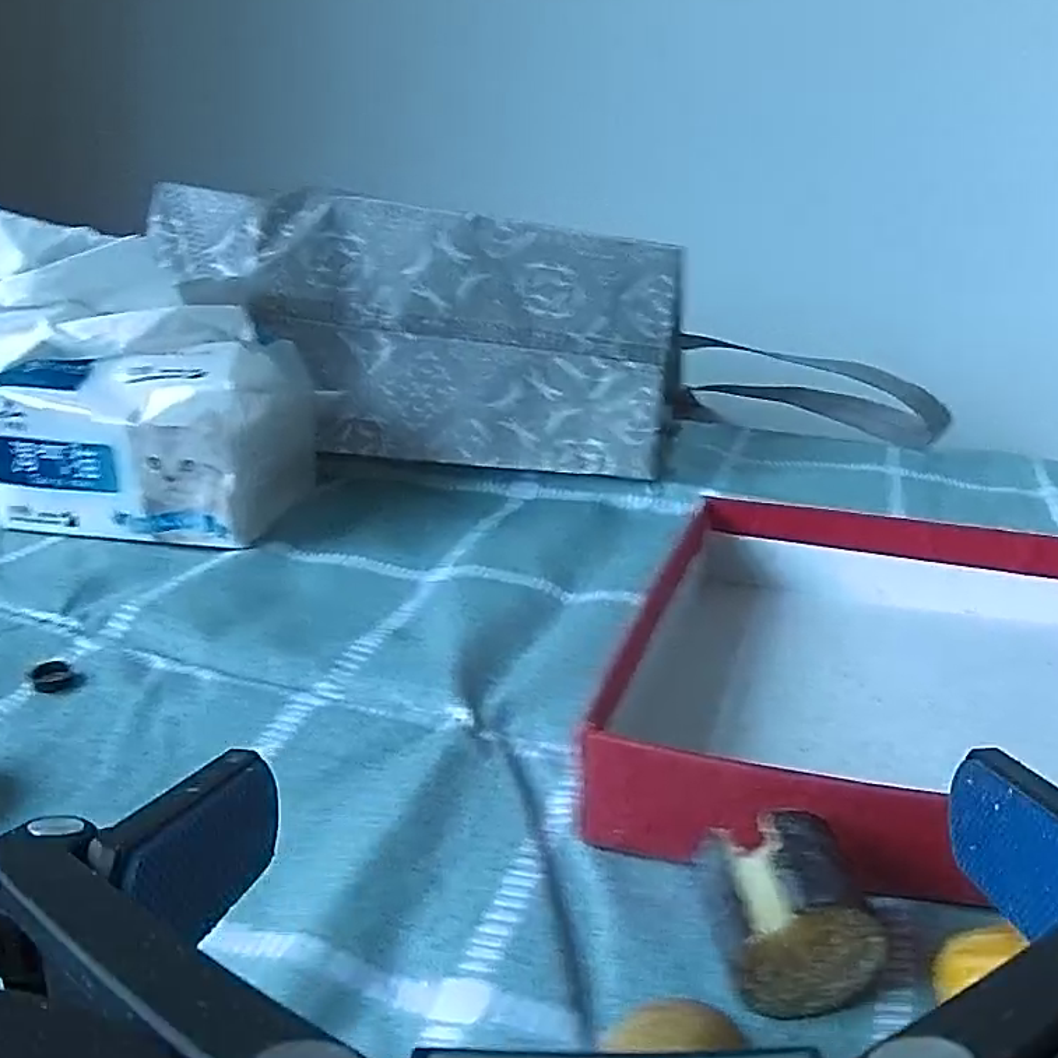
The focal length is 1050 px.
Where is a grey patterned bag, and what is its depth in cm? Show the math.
Location: (453, 337)
Endpoints: (528, 468), (561, 229)
Apparent span = sqrt((561 - 528)^2 + (468 - 229)^2) = 241 px
Physical span ≈ 11.8 cm
Distance = focal length * physical span / apparent span = 1050 * 11.8 / 241 = 51.4 cm
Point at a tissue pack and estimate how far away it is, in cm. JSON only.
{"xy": [189, 445], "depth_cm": 39.9}
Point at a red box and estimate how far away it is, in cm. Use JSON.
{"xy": [802, 660], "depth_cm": 35.4}
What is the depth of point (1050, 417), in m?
0.760
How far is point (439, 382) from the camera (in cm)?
51.4
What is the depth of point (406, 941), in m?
0.218
